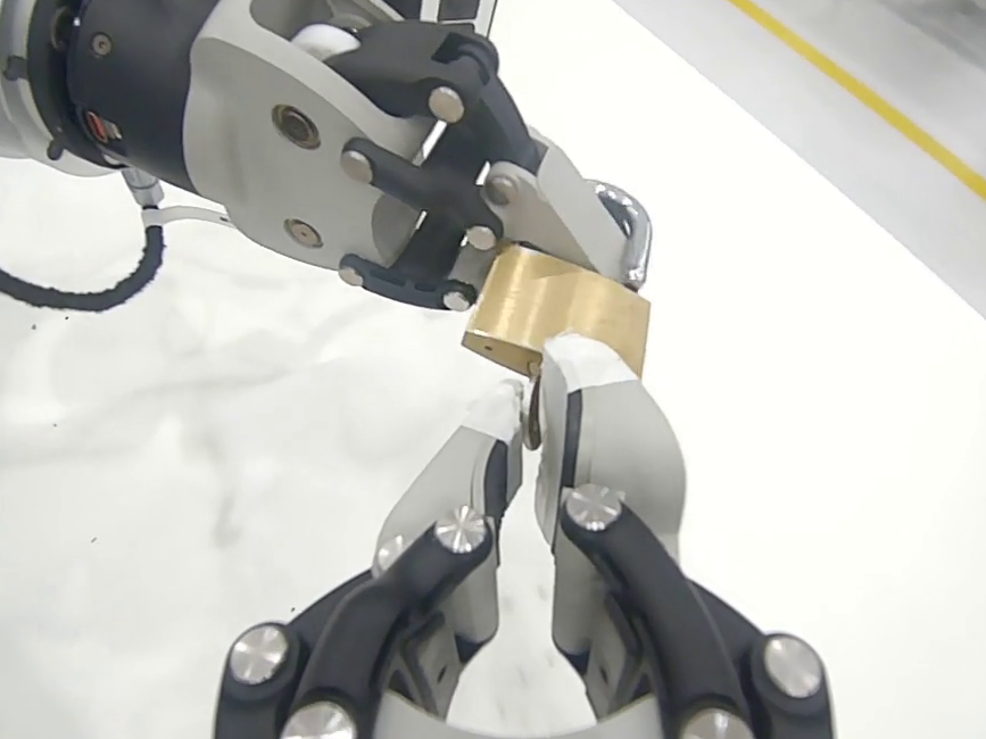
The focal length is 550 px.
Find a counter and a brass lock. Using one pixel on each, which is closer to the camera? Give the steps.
Counter: at (902, 511), depth: about 28.2 cm
Brass lock: at (558, 315), depth: about 14.0 cm
Comparison: 14.0 < 28.2
Closer to the camera: brass lock
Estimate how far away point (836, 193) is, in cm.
40.6
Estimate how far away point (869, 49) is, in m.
1.99
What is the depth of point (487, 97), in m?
0.12
